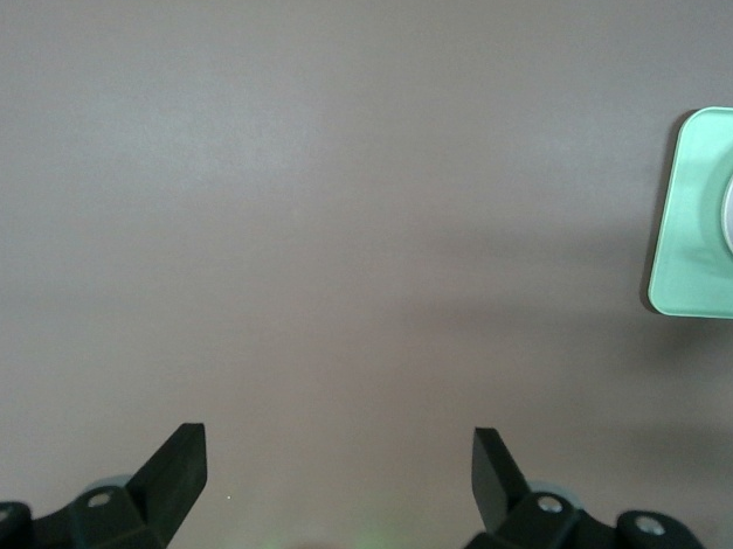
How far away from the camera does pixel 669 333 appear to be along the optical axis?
61.6 centimetres

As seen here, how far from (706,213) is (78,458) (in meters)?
0.925

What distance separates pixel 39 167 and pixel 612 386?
0.813 m

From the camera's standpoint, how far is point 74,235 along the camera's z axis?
1.919 ft

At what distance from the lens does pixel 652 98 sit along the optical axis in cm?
55.9

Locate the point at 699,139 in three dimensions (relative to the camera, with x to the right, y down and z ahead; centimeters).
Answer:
(41.8, -17.0, 56.5)

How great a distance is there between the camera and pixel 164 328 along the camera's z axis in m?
0.609

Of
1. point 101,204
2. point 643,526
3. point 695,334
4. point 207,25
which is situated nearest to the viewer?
point 643,526

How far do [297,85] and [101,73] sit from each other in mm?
238

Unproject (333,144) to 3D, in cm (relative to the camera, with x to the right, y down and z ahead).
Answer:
(-4.1, -16.2, 56.7)

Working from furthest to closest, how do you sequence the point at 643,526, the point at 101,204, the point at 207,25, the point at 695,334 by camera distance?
the point at 695,334 → the point at 101,204 → the point at 207,25 → the point at 643,526

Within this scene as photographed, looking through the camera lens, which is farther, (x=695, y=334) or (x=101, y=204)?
(x=695, y=334)

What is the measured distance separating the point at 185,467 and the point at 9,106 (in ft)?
2.054

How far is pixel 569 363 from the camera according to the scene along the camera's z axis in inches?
24.49

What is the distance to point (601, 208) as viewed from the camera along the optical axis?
584 millimetres

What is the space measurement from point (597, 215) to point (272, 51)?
457 millimetres

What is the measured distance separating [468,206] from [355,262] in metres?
0.161

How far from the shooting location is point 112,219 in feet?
1.908

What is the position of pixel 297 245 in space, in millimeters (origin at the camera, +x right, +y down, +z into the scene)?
(-89, -37, 590)

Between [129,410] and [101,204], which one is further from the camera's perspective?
[129,410]

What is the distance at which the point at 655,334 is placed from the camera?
2.020 feet

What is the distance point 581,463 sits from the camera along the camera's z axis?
0.649 m

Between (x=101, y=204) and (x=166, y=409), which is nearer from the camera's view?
(x=101, y=204)
